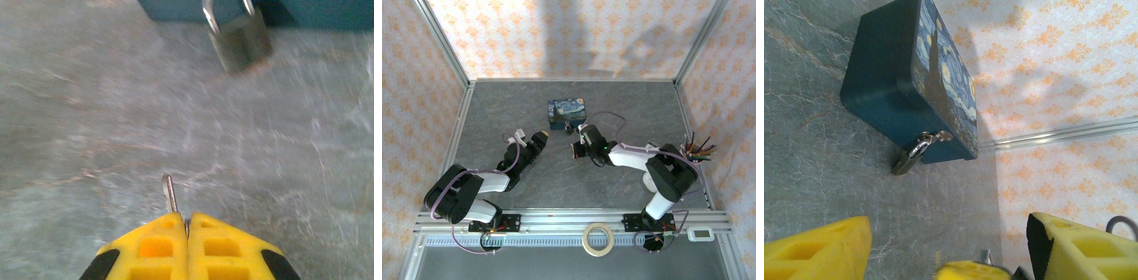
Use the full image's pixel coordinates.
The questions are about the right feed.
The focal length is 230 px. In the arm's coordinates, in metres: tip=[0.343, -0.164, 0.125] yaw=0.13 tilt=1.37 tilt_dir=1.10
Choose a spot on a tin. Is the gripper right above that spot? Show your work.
Tin: at (886, 88)
Spot straight below the gripper: (766, 236)
Offset right in the picture ≈ 0.020 m
Offset up in the picture ≈ 0.109 m
Picture right, in the arm's axes = (cos(yaw), sin(yaw)) = (cos(0.13), sin(0.13)) = (0.992, 0.130)
Picture up, in the arm's axes = (-sin(yaw), cos(yaw)) = (-0.130, 0.992)
Move = offset right × picture right + offset up × picture up = 0.020 × (0.992, 0.130) + 0.109 × (-0.130, 0.992) = (0.006, 0.111) m
Target = tip + move = (0.343, -0.164) + (0.006, 0.111) = (0.349, -0.053) m
Length of the move = √(0.006² + 0.111²) = 0.111 m
Lined up (within 0.02 m)? 0.111 ≥ 0.02, so no
